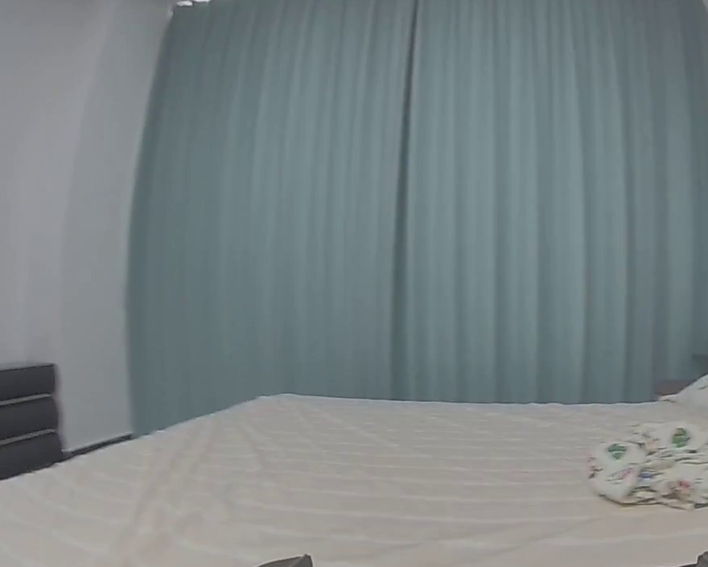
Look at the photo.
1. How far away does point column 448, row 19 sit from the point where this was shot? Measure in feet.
6.8 ft
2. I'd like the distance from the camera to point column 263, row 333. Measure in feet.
7.3 ft
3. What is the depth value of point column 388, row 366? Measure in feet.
6.4 ft
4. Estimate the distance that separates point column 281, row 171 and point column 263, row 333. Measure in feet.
2.7 ft
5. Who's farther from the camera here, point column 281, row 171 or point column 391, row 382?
Point column 281, row 171
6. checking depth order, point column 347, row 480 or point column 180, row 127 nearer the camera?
Point column 347, row 480
